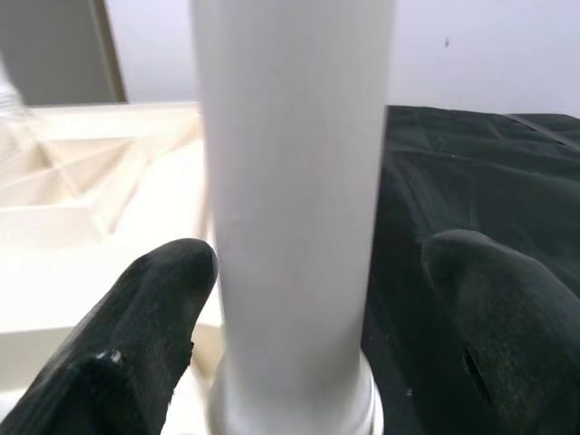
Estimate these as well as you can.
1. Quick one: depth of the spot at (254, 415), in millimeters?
The camera is 97 millimeters from the spot at (254, 415).
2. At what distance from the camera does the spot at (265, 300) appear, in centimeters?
Close to 8.6 centimeters.
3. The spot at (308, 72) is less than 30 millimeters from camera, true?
No.
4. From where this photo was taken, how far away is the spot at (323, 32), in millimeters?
I'd estimate 63 millimeters.
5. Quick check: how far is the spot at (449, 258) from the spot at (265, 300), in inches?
Roughly 1.7 inches.
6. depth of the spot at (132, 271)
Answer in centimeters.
About 7.8 centimeters.
